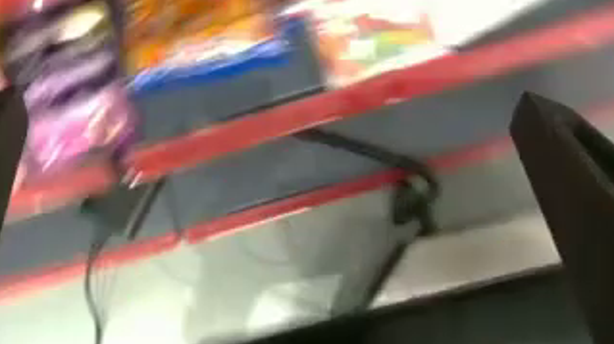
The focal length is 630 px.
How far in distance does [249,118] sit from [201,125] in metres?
0.051

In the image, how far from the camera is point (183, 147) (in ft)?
2.134

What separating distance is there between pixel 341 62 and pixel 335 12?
5.1 centimetres

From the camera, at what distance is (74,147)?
619mm

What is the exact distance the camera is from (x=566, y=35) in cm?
70.6

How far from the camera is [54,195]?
2.155ft

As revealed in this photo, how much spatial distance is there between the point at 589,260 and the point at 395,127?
0.977m

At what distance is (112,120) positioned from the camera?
2.039 ft

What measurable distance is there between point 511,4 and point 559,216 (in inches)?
23.75

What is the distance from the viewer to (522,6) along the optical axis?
0.677 metres

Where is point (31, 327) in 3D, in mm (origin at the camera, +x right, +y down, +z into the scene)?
(-499, 283, 1093)

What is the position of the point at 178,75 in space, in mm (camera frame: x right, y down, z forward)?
(-133, -96, 622)

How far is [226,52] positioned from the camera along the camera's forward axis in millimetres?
623

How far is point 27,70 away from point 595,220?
0.631 metres

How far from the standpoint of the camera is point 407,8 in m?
0.652

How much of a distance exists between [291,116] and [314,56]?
6.6 cm

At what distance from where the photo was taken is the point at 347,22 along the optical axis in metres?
0.644

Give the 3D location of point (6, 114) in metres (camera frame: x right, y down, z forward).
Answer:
(-0.054, -0.010, 0.106)
